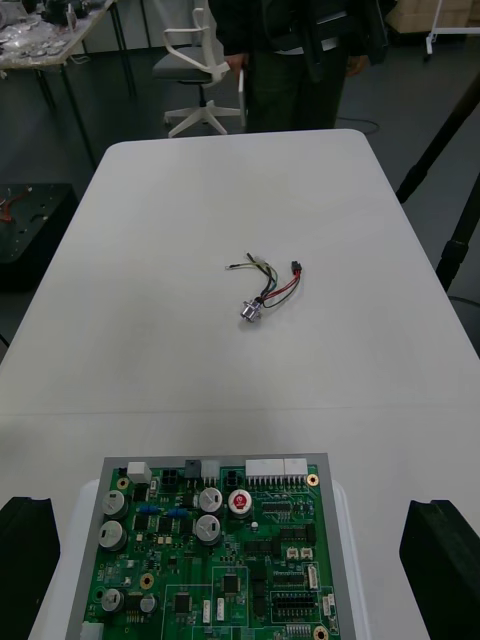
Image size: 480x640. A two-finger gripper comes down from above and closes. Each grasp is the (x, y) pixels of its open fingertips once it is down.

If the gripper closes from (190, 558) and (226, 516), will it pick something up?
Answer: No

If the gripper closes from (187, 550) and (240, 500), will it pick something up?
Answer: No

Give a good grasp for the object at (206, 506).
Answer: [[200, 476], [224, 566]]

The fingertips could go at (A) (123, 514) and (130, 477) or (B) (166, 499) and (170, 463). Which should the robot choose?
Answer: B

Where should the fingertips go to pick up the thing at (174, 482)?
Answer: [[171, 445], [172, 520]]

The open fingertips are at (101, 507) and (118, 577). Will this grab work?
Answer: No

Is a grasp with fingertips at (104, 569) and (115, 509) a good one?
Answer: No

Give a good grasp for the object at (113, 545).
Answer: [[75, 545], [155, 536]]

